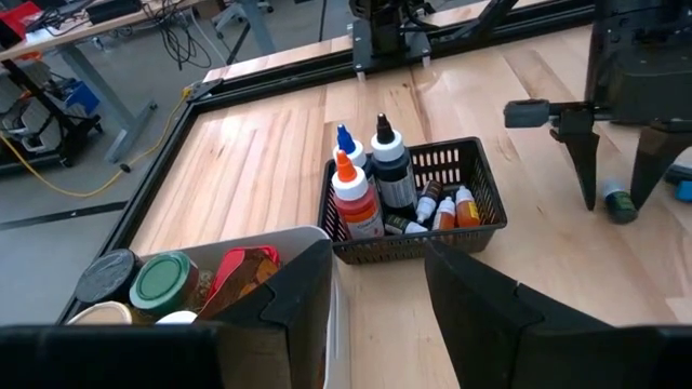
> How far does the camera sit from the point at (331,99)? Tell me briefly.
The camera sees the point at (331,99) at a depth of 0.557 m.
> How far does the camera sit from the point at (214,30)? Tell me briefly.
The camera sees the point at (214,30) at a depth of 3.429 m.
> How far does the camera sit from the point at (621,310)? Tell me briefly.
The camera sees the point at (621,310) at a depth of 0.255 m.
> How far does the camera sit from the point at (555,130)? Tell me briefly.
The camera sees the point at (555,130) at a depth of 0.302 m.
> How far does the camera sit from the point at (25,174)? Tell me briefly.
The camera sees the point at (25,174) at a depth of 2.516 m.
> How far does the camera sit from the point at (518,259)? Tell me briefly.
The camera sees the point at (518,259) at a depth of 0.301 m.
